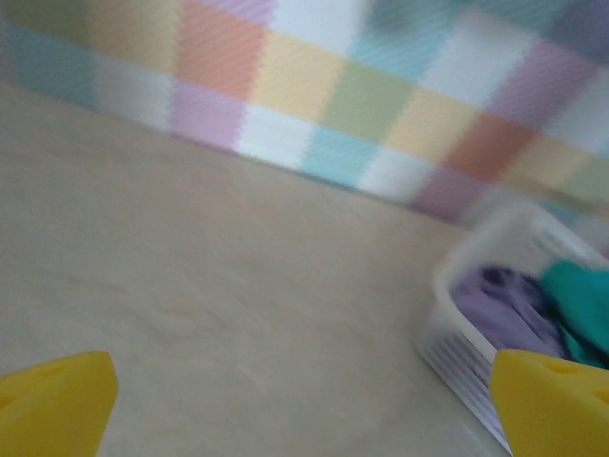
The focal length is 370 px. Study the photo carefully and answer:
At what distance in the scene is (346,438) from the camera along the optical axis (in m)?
0.313

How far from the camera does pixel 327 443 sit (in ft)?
0.999

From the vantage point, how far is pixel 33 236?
32.9 centimetres

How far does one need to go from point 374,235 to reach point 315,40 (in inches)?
9.48

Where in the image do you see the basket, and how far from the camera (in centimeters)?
(467,357), 32.1 centimeters

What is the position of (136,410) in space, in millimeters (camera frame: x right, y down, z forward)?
(-120, 134, 273)

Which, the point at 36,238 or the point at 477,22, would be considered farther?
the point at 477,22

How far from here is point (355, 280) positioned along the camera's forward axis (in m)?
0.426

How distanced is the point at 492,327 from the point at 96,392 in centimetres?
33.6

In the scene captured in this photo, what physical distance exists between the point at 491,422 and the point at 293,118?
38.8 centimetres

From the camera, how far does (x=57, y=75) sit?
423 millimetres

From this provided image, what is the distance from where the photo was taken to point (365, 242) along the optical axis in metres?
0.471

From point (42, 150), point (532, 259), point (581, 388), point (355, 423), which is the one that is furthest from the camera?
point (532, 259)

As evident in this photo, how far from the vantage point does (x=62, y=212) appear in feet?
1.160

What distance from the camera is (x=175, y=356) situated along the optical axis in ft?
1.008

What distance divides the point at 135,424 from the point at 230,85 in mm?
347

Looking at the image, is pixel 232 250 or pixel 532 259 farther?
pixel 532 259

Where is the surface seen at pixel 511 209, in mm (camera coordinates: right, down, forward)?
(250, -23, 436)
